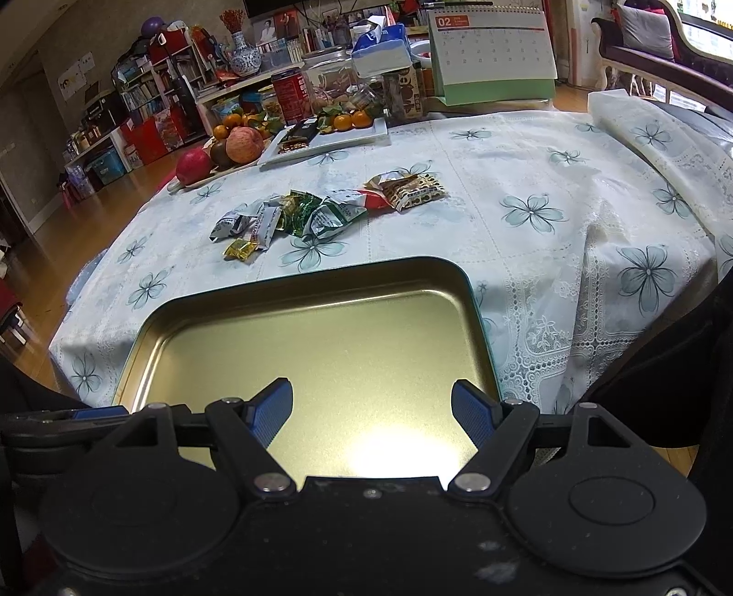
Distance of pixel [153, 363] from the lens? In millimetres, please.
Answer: 289 millimetres
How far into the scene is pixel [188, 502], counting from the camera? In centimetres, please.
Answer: 4.5 centimetres
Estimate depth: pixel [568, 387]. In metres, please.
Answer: 0.271 metres
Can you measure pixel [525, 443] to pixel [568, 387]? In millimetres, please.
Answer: 252 millimetres
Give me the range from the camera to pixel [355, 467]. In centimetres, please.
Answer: 20.1 centimetres
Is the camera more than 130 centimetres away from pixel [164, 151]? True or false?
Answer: True
